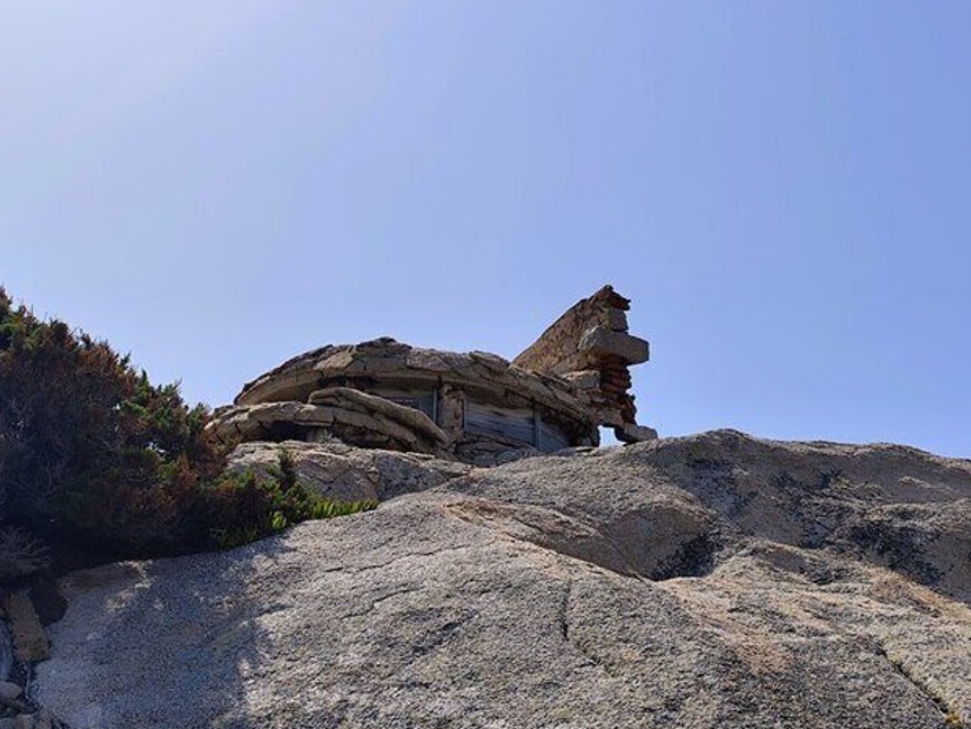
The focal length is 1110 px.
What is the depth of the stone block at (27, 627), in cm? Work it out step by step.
Edge pixels: (19, 591), (35, 662)
Real size: about 41.8 cm
Size in pixels = sqrt((35 - 19)^2 + (662 - 591)^2) = 73 px
Distance from the camera = focal length * real size / size in pixels = 1110 * 41.8 / 73 = 635.6 cm
